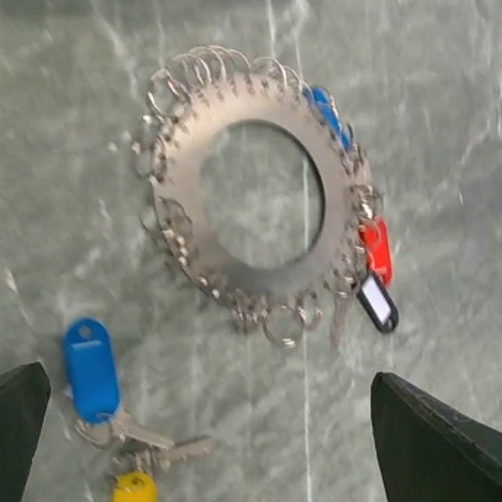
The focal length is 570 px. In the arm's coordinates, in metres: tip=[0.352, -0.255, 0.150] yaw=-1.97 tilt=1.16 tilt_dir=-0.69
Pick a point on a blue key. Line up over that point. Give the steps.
Blue key: at (89, 352)
Going straight down, the gripper lands at: (56, 396)
Gap right in the image: about 0.012 m
Gap up in the image: about 0.020 m
Image right, in the arm's axes = (cos(yaw), sin(yaw)) = (cos(-1.97), sin(-1.97)) = (-0.389, -0.921)
Image up, in the arm's axes = (-sin(yaw), cos(yaw)) = (0.921, -0.389)
Move = gap right * image right + gap up * image up = 0.012 * (-0.389, -0.921) + 0.020 * (0.921, -0.389) = (0.014, -0.019) m
Target = tip + move = (0.352, -0.255) + (0.014, -0.019) = (0.366, -0.274) m
Distance to move = sqrt(0.014^2 + (-0.019)^2) = 0.024 m
Lined up before moving (within 0.02 m)? 0.024 >= 0.02, so no
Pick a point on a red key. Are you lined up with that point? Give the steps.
Red key: at (374, 235)
Going straight down, the gripper lands at: (56, 396)
Gap right in the image: about 0.197 m
Gap up in the image: about 0.110 m
Image right, in the arm's axes = (cos(yaw), sin(yaw)) = (cos(-1.97), sin(-1.97)) = (-0.389, -0.921)
Image up, in the arm's axes = (-sin(yaw), cos(yaw)) = (0.921, -0.389)
Move = gap right * image right + gap up * image up = 0.197 * (-0.389, -0.921) + 0.110 * (0.921, -0.389) = (0.025, -0.224) m
Target = tip + move = (0.352, -0.255) + (0.025, -0.224) = (0.377, -0.479) m
Distance to move = sqrt(0.025^2 + (-0.224)^2) = 0.225 m
Lined up (within 0.02 m)? 0.225 >= 0.02, so no
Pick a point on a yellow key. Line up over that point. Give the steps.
Yellow key: at (134, 492)
Going straight down, the gripper lands at: (56, 396)
Gap right in the image: about 0.038 m
Gap up in the image: about -0.044 m
Image right, in the arm's axes = (cos(yaw), sin(yaw)) = (cos(-1.97), sin(-1.97)) = (-0.389, -0.921)
Image up, in the arm's axes = (-sin(yaw), cos(yaw)) = (0.921, -0.389)
Move = gap right * image right + gap up * image up = 0.038 * (-0.389, -0.921) + (-0.044) * (0.921, -0.389) = (-0.055, -0.018) m
Target = tip + move = (0.352, -0.255) + (-0.055, -0.018) = (0.297, -0.273) m
Distance to move = sqrt((-0.055)^2 + (-0.018)^2) = 0.058 m
Lined up before moving (within 0.02 m)? 0.058 >= 0.02, so no
